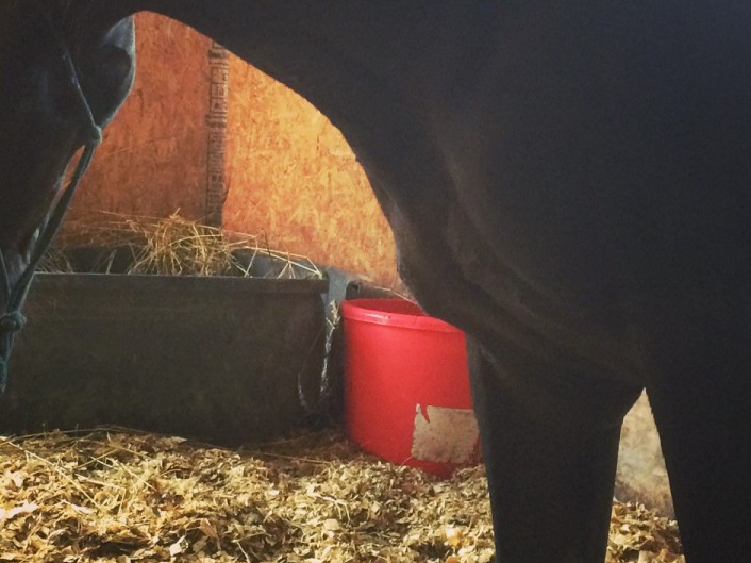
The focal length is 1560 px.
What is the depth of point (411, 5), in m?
1.513
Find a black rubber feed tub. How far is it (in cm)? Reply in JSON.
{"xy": [93, 352], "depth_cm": 332.9}
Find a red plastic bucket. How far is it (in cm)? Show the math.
Location: (407, 385)
Opposite edges: (368, 299), (446, 474)
Apparent size = sqrt((446 - 368)**2 + (474 - 299)**2) = 192 px
True size ~ 40.2 cm
Distance = focal length * true size / apparent size = 1560 * 40.2 / 192 = 326.6 cm
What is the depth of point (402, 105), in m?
1.556
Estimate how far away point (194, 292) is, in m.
3.387
